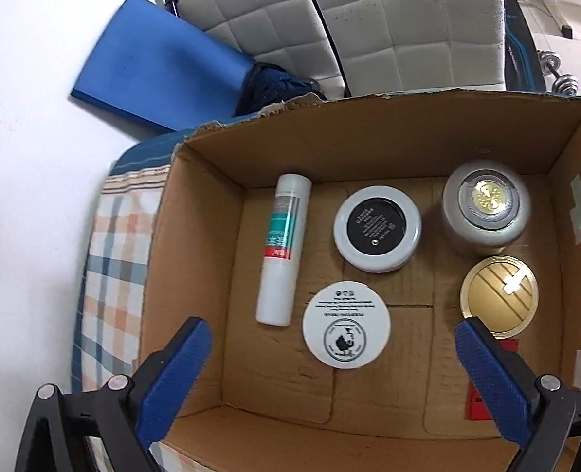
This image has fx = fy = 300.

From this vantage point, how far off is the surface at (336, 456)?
approx. 17.9 cm
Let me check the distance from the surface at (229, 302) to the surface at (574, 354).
approx. 32.8 cm
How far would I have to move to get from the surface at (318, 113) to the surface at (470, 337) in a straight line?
approx. 17.3 cm
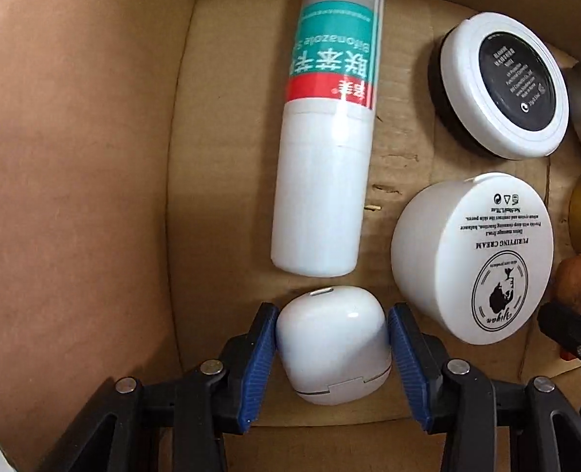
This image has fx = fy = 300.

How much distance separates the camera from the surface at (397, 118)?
approx. 11.9 cm
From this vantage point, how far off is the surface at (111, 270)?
approx. 8.6 cm
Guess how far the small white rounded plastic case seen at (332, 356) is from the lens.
approx. 10.3 cm
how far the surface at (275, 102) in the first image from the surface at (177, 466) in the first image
approx. 79.1 cm
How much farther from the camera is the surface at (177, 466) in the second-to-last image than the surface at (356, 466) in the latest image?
17.8 cm
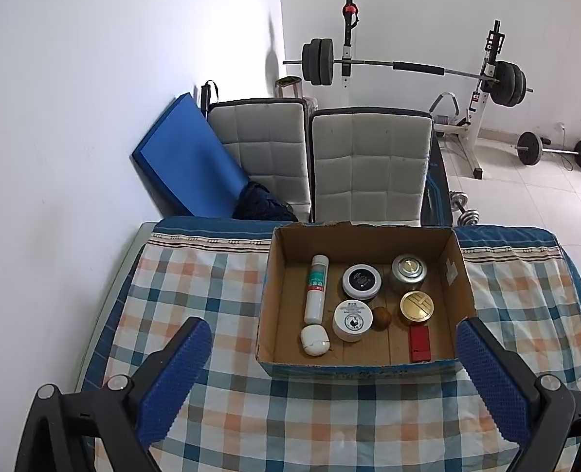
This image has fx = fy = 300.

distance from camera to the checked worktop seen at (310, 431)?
approx. 40.7 cm
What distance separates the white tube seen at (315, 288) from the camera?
approx. 54.5 cm
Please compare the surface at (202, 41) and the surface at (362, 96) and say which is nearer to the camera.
the surface at (202, 41)
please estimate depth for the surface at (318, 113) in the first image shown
approx. 20.0 cm
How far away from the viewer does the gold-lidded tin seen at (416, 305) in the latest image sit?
approx. 49.8 cm
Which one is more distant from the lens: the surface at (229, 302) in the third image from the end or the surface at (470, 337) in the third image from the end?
the surface at (229, 302) in the third image from the end
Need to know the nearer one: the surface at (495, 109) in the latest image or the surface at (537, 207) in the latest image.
the surface at (537, 207) in the latest image
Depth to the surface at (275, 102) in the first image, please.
approx. 72.5 cm
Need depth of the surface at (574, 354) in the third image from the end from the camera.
approx. 13.4 cm
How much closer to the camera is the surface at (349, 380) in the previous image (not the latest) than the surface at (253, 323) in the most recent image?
44.8 cm
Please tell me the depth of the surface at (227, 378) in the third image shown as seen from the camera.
approx. 48.5 cm
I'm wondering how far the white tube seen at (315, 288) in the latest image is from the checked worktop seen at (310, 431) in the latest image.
approx. 25.8 cm
